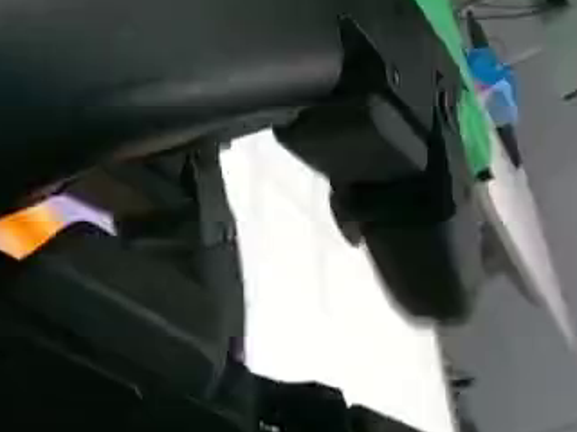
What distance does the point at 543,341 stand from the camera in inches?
74.13

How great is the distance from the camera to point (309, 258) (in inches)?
22.20

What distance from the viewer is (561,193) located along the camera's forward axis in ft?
6.851

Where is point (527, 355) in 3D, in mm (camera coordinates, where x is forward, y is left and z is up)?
(1891, -659, -386)

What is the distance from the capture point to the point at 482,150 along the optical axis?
991 mm

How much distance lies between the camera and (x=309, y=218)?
1.958 feet

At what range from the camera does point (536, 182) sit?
84.96 inches

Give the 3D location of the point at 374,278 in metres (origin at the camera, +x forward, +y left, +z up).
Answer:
(0.674, -0.082, -0.060)

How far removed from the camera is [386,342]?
2.084ft

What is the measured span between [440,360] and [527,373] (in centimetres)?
124.1

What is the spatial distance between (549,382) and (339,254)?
1.423 meters

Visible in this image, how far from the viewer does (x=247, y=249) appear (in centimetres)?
47.9

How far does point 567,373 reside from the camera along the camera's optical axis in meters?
1.804

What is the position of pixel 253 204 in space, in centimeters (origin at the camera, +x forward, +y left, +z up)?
(51.3, 2.4, 0.8)
